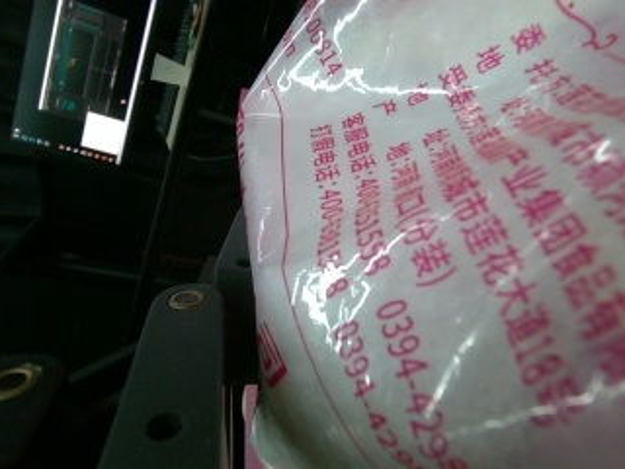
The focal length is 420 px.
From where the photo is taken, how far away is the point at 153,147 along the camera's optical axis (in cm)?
168.9

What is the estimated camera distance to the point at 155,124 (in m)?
1.647

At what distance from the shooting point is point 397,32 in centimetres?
9.5

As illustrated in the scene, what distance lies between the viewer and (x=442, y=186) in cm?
7.5

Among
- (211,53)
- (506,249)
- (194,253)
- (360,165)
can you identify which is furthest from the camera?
(194,253)

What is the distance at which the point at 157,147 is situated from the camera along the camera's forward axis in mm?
1692

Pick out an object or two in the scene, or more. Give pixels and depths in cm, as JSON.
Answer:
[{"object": "bag", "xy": [504, 255], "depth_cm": 6.0}]

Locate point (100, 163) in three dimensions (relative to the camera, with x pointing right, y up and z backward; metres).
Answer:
(-0.834, 0.281, -1.658)

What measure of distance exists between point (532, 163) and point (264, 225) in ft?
0.175

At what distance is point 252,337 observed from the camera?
0.087 m

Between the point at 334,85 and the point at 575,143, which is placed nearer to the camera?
the point at 575,143

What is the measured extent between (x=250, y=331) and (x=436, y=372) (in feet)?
0.137

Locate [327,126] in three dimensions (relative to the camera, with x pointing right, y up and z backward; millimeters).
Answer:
(3, 25, -99)

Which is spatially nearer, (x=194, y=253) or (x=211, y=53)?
(x=211, y=53)

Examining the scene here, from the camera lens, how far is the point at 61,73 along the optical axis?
1534 millimetres

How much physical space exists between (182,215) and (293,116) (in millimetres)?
1829

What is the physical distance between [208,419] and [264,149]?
69 mm

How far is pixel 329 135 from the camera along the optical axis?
97 mm
